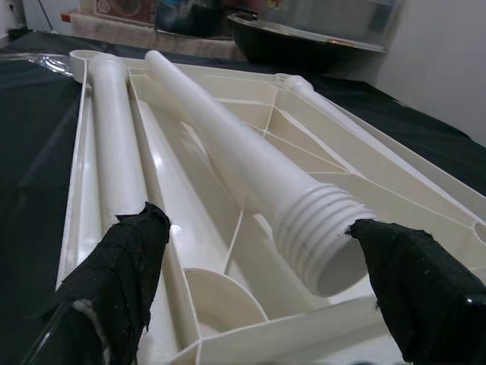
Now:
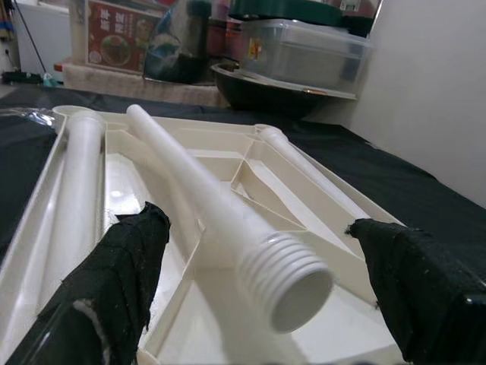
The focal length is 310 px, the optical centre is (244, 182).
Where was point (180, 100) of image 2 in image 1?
[194, 55]
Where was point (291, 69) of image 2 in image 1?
[316, 17]
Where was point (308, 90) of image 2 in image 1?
[334, 41]
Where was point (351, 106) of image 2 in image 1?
[379, 60]
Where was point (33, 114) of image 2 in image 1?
[45, 60]
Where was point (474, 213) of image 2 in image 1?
out of view
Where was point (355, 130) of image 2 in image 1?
[381, 87]
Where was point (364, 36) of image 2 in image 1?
out of view
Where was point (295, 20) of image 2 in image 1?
out of view
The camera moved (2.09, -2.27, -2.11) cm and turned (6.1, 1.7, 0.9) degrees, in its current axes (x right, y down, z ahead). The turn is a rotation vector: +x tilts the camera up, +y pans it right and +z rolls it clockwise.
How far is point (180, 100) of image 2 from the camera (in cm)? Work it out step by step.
Match in image 1: (194, 55)
Lens distortion: small
With the camera's turn undone = (194, 55) rotated by (-6.1, -1.7, -0.9) degrees = (185, 92)
Disparity in y = 92 - 100 = -8 px, too small to triangulate
Depth ≈ 109.4 cm
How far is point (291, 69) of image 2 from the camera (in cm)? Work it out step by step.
Match in image 1: (316, 17)
Lens distortion: small
With the camera's turn undone = (316, 17) rotated by (-6.1, -1.7, -0.9) degrees = (301, 57)
Disparity in y = 57 - 69 = -12 px
Pixels from centre = 57 - 182 = -125 px
Depth = (focal length * move down - pixels from centre * move ahead) / disparity = (310 * (-2.27) - (-125) * (-2.11)) / (-12) = (-703.7 - 263.75) / (-12) = -967.45 / (-12) = 80.6 cm
